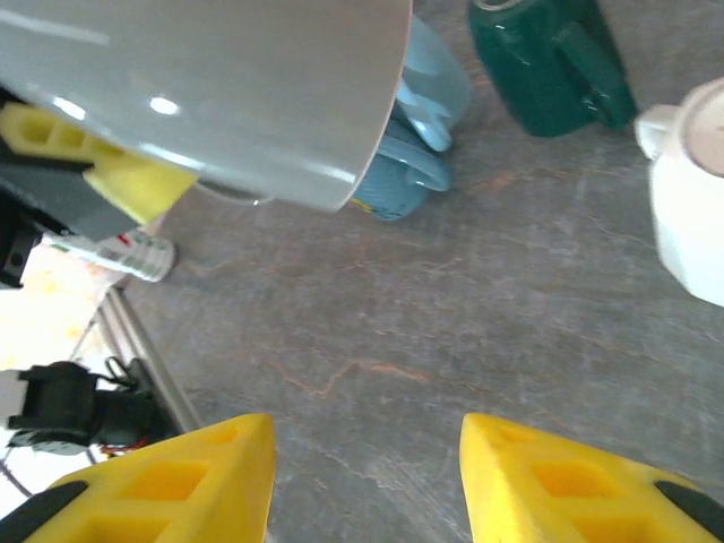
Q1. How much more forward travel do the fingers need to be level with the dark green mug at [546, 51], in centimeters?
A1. Along the gripper's pointing direction, the dark green mug at [546, 51] lies ahead of the fingertips by 23.0 cm.

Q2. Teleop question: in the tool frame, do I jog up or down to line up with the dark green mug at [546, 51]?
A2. In the end effector's frame, pointing straight at the dark green mug at [546, 51] requires the gripper to move up.

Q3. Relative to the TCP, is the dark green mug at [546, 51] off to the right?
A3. yes

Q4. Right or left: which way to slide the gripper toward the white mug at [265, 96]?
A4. The lateral correction needed for the white mug at [265, 96] is to the left.

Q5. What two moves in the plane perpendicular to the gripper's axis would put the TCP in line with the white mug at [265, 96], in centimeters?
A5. The in-plane displacement from the gripper axis to the white mug at [265, 96] amounts to 2.7 cm left and 6.2 cm up.

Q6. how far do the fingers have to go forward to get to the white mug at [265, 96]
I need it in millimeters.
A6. The forward offset of the white mug at [265, 96] from the gripper's fingertips along the approach axis is 56 mm.

